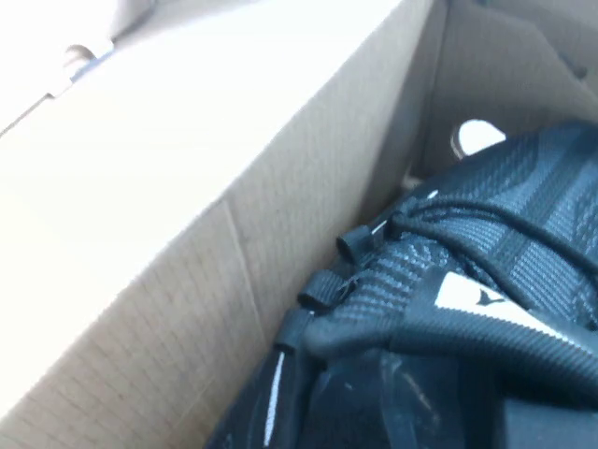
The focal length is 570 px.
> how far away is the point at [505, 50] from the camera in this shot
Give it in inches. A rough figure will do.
9 in
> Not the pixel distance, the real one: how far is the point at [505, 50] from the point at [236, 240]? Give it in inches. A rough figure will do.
5 in
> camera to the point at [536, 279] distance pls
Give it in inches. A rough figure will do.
6 in
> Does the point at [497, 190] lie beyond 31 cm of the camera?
no
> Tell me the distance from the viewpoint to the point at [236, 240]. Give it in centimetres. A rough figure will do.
18 cm
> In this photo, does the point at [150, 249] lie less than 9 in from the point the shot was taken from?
yes
